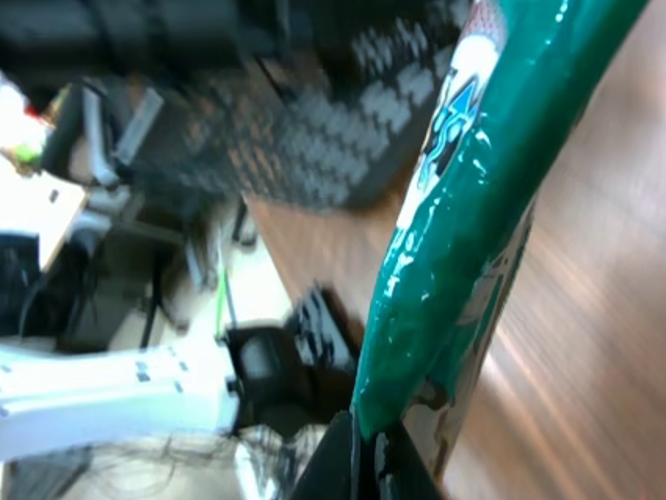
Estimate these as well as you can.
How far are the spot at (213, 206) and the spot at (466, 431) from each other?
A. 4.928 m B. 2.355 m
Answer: B.
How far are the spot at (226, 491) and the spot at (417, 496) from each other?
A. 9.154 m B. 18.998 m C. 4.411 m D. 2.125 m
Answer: D.
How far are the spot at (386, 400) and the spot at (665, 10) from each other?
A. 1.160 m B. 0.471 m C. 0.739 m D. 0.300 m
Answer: B.
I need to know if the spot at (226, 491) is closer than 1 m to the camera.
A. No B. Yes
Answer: A.
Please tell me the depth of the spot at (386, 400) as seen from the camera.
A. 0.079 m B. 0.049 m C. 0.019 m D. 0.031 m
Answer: A.
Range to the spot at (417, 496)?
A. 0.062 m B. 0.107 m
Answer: A.
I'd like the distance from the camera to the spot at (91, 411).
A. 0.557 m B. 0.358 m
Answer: B.
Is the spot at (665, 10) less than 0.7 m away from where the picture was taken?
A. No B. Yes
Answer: B.
